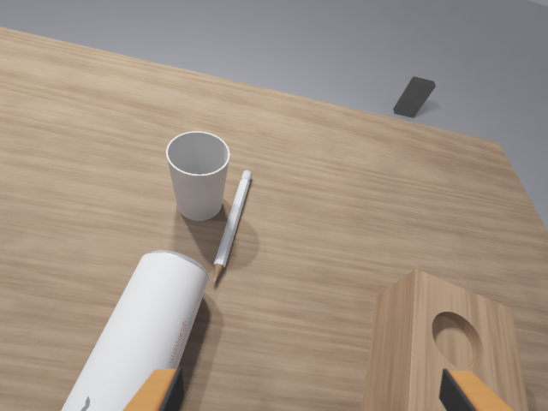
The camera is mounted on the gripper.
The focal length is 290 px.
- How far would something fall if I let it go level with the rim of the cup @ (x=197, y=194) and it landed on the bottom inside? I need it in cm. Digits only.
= 6
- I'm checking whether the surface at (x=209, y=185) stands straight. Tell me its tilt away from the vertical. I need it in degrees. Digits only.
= 3
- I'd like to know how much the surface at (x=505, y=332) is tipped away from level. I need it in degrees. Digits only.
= 0
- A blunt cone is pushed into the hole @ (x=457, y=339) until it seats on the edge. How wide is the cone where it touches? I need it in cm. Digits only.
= 4
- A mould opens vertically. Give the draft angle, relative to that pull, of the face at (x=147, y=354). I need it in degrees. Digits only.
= 67
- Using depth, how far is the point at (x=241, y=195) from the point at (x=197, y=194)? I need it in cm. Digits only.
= 6
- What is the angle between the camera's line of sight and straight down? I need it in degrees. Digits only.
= 37
